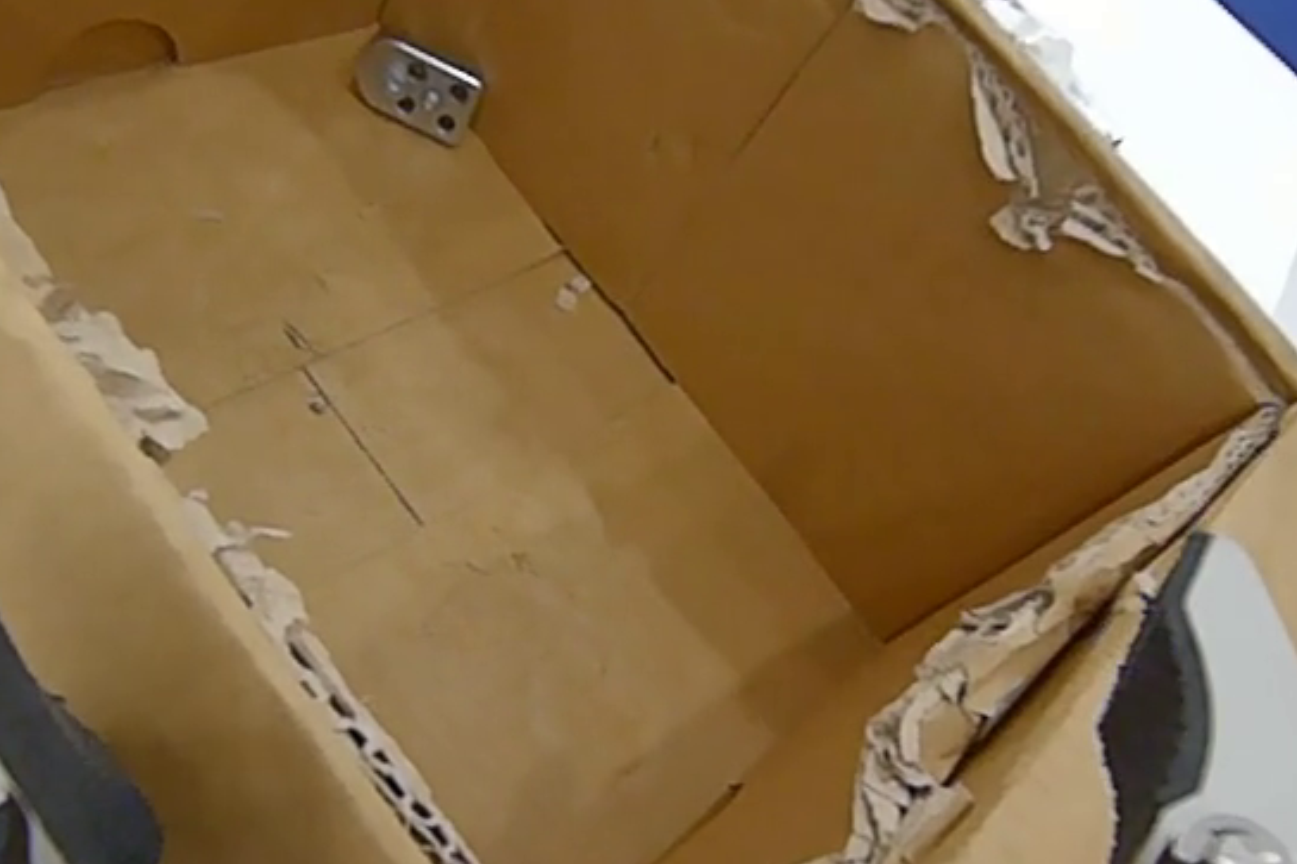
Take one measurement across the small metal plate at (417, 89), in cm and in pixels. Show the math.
Real size ≈ 4.5 cm
Endpoints: (357, 64), (473, 113)
Size in the image = √((473 - 357)² + (113 - 64)²) = 126 px
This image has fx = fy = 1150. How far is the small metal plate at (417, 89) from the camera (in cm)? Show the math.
Depth = focal length × real size / size in the image = 1150 × 4.5 / 126 = 41.1 cm
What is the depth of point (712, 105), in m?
0.356
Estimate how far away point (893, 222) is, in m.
0.333
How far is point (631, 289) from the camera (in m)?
0.401
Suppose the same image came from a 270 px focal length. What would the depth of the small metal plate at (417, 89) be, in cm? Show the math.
Depth = focal length × real size / size in the image = 270 × 4.5 / 126 = 9.6 cm
